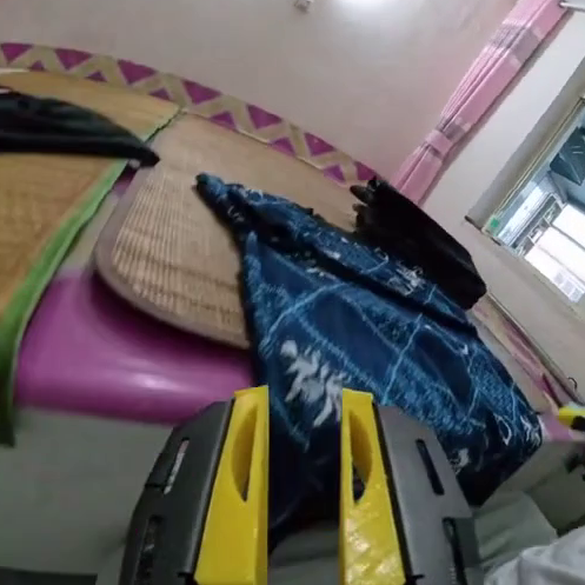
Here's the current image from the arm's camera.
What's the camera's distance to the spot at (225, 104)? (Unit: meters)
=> Roughly 2.02 m from the viewpoint.
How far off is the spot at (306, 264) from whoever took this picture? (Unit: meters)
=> The depth is 0.52 m.
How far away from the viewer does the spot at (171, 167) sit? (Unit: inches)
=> 26 in or so.
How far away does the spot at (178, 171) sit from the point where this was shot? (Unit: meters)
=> Close to 0.66 m.
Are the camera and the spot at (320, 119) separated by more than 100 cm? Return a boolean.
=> true
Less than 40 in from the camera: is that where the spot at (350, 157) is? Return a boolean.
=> false
